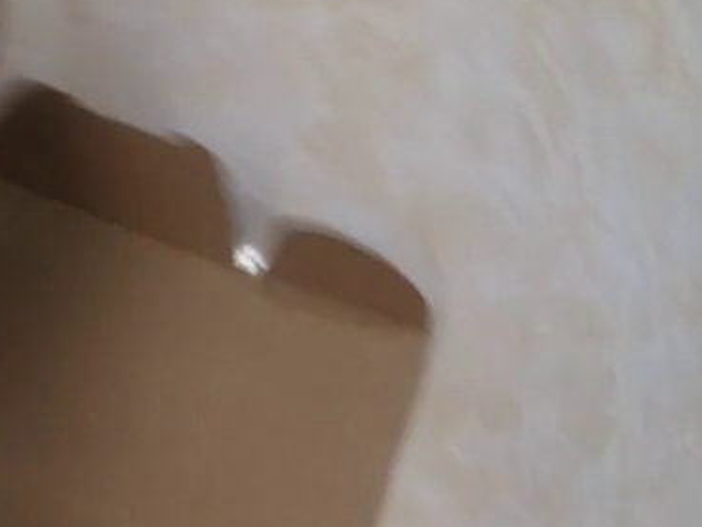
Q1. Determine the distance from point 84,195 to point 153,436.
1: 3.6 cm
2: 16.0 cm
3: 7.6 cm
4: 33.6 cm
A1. 3

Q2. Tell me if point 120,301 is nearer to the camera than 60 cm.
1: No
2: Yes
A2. 2

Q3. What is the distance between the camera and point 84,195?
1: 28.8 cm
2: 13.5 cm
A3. 1

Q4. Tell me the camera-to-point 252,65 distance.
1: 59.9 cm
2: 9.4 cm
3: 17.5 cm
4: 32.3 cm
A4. 4

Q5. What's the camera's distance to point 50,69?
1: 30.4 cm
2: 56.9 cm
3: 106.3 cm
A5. 1

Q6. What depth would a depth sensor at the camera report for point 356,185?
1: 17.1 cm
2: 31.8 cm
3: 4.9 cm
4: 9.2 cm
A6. 2

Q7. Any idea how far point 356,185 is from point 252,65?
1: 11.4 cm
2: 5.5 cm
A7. 2

